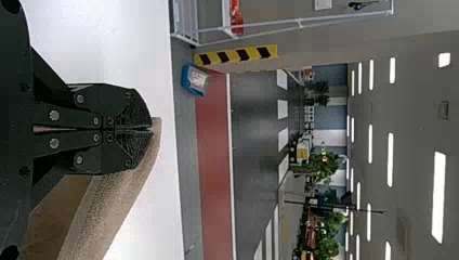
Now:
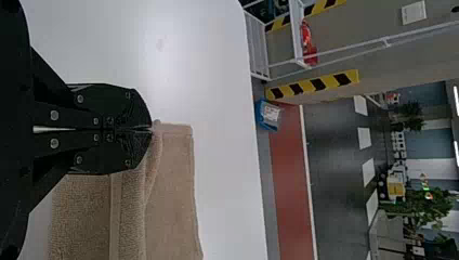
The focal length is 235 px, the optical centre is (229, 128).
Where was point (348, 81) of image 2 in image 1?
[268, 55]
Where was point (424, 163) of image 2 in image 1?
[326, 133]
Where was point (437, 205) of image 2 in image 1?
[329, 165]
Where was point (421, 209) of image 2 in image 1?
[318, 169]
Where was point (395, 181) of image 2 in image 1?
[303, 147]
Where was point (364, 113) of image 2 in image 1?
[284, 87]
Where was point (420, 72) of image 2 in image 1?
[324, 53]
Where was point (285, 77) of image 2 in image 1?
[213, 44]
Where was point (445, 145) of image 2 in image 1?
[341, 119]
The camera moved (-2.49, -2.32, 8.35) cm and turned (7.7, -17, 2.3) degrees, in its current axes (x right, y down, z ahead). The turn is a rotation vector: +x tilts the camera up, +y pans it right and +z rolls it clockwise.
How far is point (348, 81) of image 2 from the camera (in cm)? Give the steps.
In image 1: (268, 55)
Lens distortion: small
With the camera's turn undone = (268, 55) rotated by (-7.7, 17, -2.3) degrees = (340, 80)
Shift in x = 340 - 348 = -8 px, too small to triangulate
Estimated depth ~ 180.1 cm
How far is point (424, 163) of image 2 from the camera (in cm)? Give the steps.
In image 1: (326, 133)
Lens distortion: small
With the camera's turn undone = (326, 133) rotated by (-7.7, 17, -2.3) degrees = (425, 163)
Shift in x = 425 - 424 = 1 px, too small to triangulate
Estimated depth ~ 1123.9 cm
